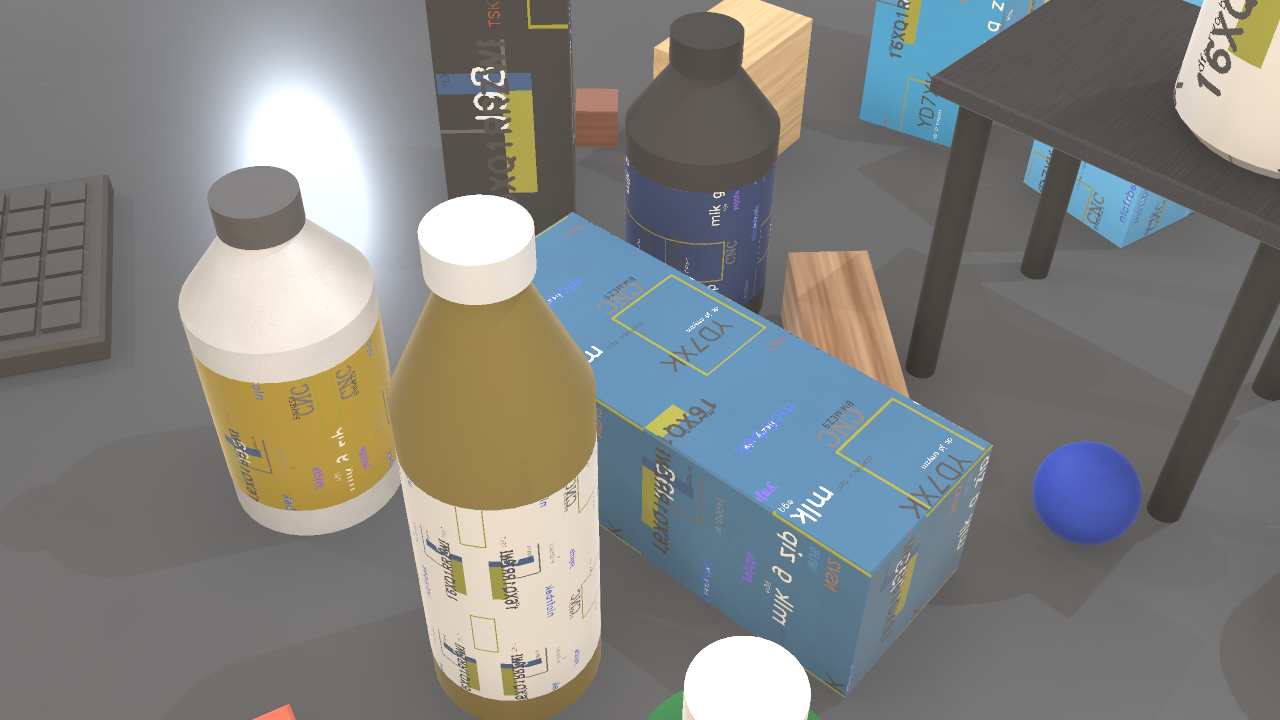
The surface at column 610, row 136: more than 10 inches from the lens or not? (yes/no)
Yes.

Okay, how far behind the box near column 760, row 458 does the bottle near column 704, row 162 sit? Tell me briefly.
The gap is 3.2 inches.

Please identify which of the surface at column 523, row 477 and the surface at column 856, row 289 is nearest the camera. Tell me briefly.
The surface at column 523, row 477 sits closer.

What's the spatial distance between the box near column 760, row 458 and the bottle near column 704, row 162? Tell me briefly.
Looks like 5.5 inches.

